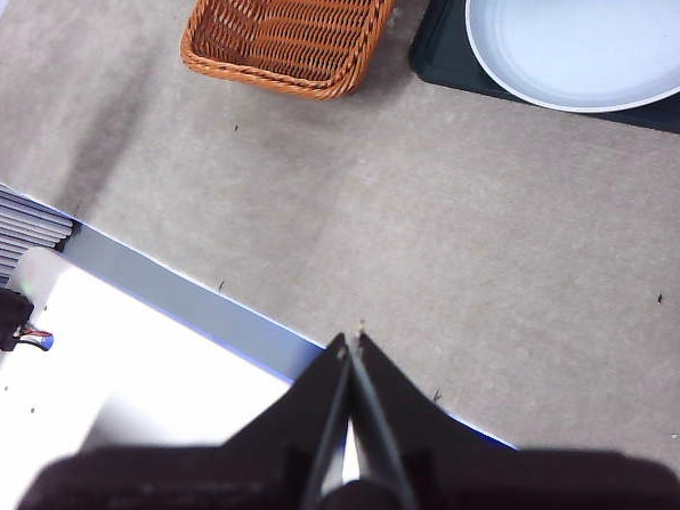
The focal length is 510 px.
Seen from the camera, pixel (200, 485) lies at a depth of 5.4 cm.
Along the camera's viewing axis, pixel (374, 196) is 43.2 cm out.
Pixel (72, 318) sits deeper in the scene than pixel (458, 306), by 17.1 cm.
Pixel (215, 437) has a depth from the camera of 45.7 cm.
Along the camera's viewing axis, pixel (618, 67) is 37.0 cm out.
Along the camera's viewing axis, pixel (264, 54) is 50.9 cm out.
